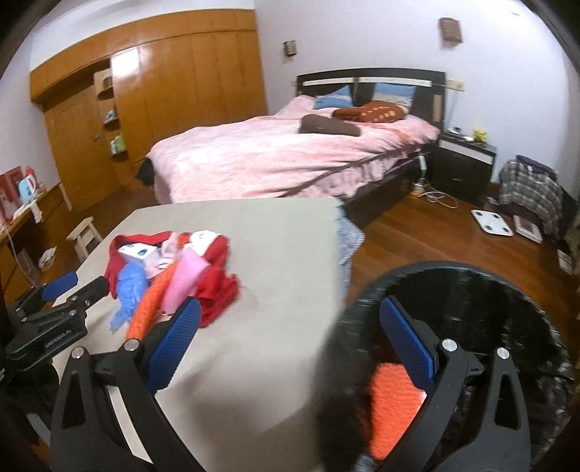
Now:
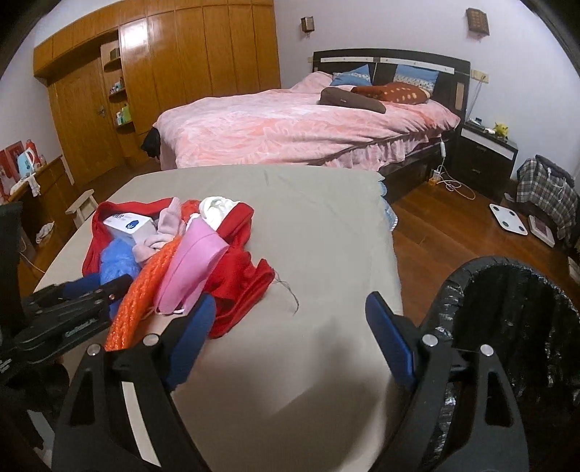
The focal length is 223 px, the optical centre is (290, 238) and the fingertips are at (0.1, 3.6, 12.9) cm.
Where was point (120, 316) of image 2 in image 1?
[137, 316]
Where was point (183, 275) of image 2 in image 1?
[180, 285]
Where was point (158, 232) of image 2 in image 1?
[162, 257]
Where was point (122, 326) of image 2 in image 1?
[139, 323]
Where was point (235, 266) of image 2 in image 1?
[214, 278]
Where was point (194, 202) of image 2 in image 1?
[187, 234]
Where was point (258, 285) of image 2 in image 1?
[230, 291]
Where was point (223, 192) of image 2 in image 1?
[208, 224]
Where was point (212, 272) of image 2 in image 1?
[199, 282]
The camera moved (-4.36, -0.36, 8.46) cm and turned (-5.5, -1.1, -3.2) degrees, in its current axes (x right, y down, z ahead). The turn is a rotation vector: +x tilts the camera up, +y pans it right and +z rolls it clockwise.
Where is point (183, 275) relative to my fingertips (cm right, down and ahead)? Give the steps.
In image 1: (180, 285)
Lens distortion: too large to triangulate
Estimated depth ≈ 15.5 cm
Right of the camera ≈ -8.3 cm
Down from the camera ≈ 2.8 cm
From the fingertips = (right, down, depth) - fingertips = (-8.3, 2.8, 15.5) - (0.1, 3.6, 12.9) = (-8.4, -0.8, 2.6) cm
Would closing now pinch that exact spot? no
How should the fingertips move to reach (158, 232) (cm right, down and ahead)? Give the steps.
In image 1: (162, 257)
Lens distortion: too large to triangulate
Estimated depth ≈ 19.6 cm
Right of the camera ≈ -13.4 cm
Down from the camera ≈ -0.5 cm
From the fingertips = (right, down, depth) - fingertips = (-13.4, -0.5, 19.6) - (0.1, 3.6, 12.9) = (-13.5, -4.1, 6.7) cm
Would closing now pinch that exact spot? no
